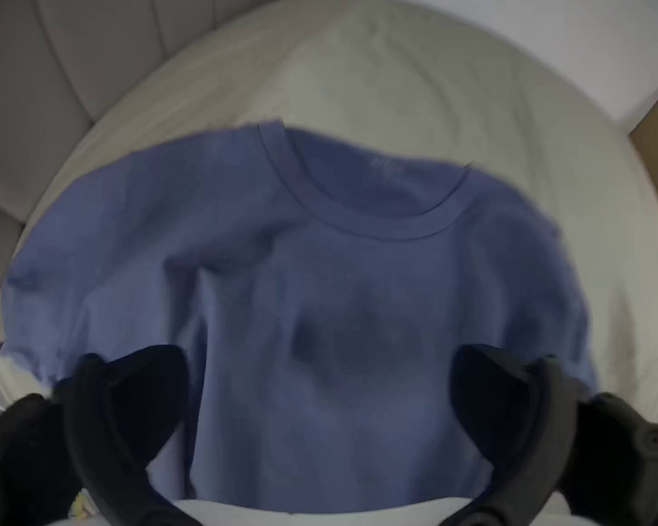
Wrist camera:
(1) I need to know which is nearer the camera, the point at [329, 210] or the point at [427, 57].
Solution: The point at [329, 210].
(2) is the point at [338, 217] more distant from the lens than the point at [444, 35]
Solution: nope
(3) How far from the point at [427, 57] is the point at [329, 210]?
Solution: About 313 mm apart.
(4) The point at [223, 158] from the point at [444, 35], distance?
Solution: Straight line: 486 mm.
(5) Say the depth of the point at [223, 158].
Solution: 170 mm from the camera.
